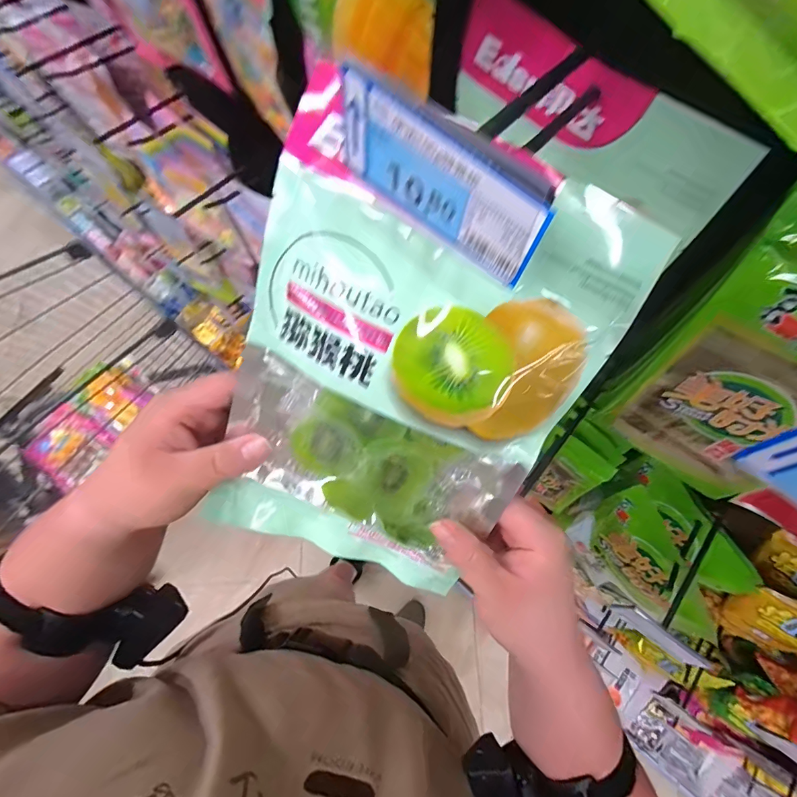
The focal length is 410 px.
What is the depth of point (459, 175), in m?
0.144
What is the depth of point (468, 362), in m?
0.212
